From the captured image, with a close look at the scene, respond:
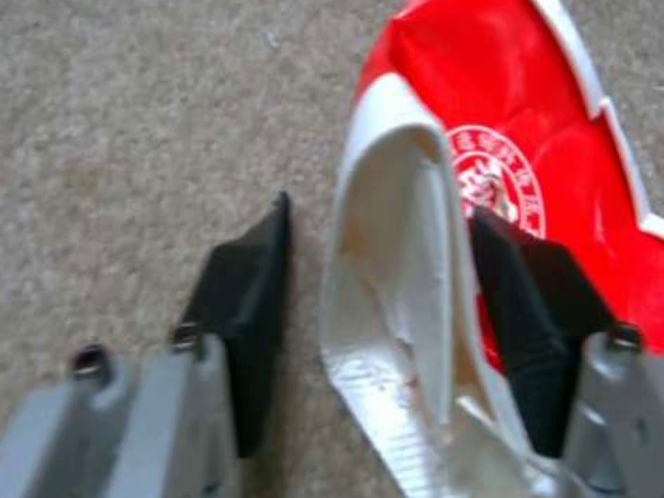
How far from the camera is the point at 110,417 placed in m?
0.076

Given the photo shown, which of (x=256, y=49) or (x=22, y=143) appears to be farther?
(x=256, y=49)

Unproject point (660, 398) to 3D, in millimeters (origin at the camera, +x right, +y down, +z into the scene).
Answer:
(48, 16, 64)

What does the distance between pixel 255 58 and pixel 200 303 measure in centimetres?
10.3

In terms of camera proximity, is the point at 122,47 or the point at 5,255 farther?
the point at 122,47

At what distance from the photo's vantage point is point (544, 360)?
86mm

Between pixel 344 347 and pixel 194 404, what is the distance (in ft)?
0.182

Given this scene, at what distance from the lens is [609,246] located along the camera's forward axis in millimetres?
145

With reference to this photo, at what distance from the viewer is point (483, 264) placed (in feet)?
0.379

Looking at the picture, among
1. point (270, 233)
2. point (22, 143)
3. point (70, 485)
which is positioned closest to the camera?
point (70, 485)

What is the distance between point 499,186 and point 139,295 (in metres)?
0.112

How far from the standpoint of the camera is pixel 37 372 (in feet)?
0.375

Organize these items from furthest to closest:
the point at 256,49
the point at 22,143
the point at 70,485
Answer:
the point at 256,49, the point at 22,143, the point at 70,485

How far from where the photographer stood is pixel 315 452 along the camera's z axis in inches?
4.68

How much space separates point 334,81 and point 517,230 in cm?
9.2

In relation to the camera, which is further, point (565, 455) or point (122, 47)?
point (122, 47)

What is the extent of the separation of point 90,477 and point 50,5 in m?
0.144

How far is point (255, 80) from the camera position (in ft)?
0.553

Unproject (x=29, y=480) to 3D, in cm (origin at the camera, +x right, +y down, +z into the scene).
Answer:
(-4.0, 2.3, 6.2)

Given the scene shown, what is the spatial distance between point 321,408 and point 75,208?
0.083 metres

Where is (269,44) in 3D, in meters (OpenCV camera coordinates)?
(-0.024, -0.059, 0.178)

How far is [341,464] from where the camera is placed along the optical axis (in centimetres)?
11.9

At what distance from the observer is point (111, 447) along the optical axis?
0.255ft
